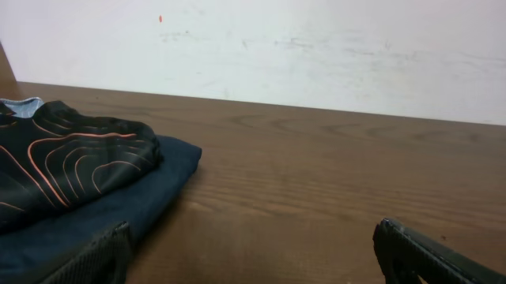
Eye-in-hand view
Which direction of camera yaw, left or right, would bring the navy-blue garment at column 134, row 204 closer to the middle of the image?
Answer: left
Would a gripper entering from the right border of the photo reach the navy-blue garment at column 134, row 204 sooner than one entering from the left border?
Answer: no
In standard image coordinates, is the x value of the dark fabric at column 74, row 155 greater than half the image width?
Answer: no
